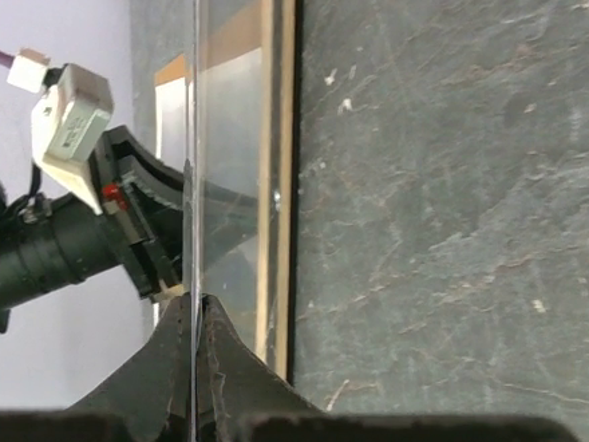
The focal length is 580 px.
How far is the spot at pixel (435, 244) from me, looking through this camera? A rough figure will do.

11 in

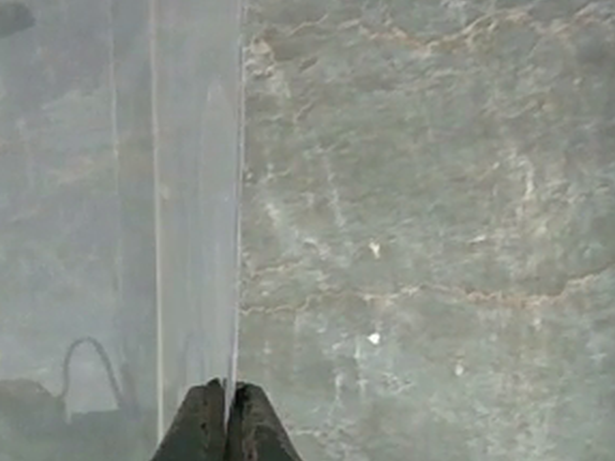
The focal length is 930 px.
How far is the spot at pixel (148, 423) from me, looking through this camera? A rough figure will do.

12 in

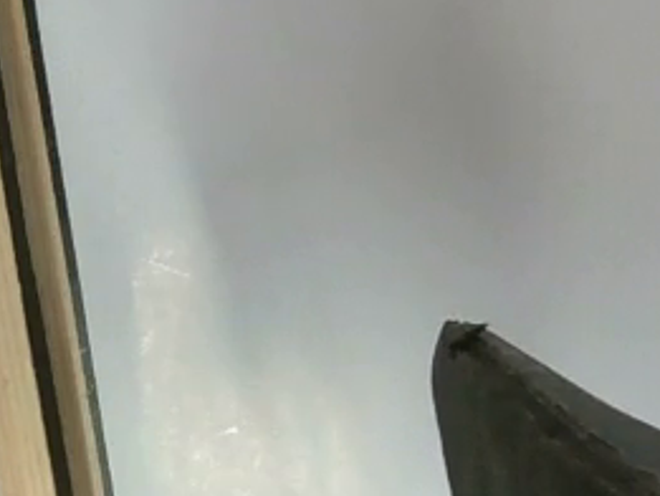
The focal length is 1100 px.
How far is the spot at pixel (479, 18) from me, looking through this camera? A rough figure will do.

9 in

